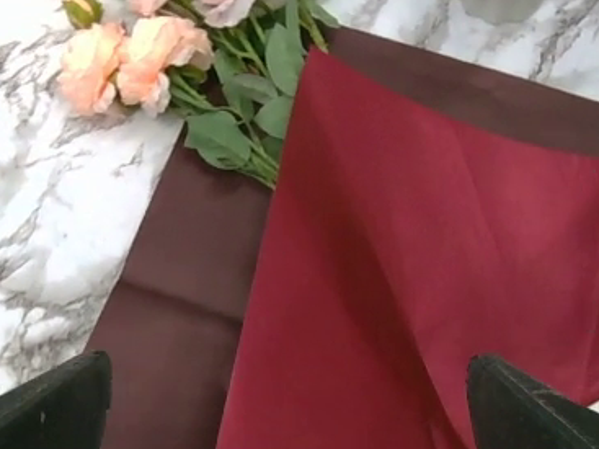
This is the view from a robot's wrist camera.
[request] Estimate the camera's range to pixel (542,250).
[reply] Around 49.7 cm.
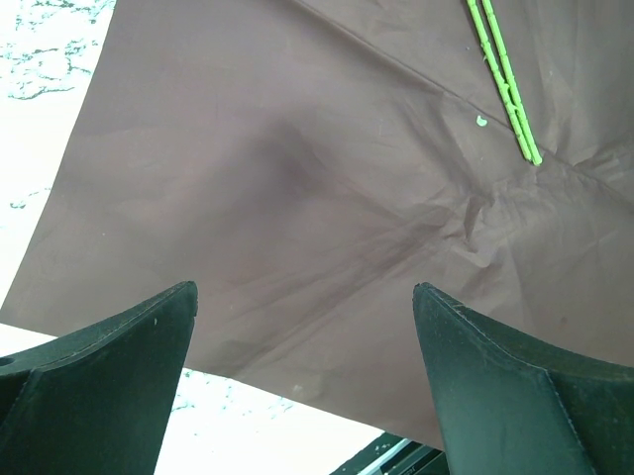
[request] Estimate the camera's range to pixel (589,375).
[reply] Around 6.1 cm.
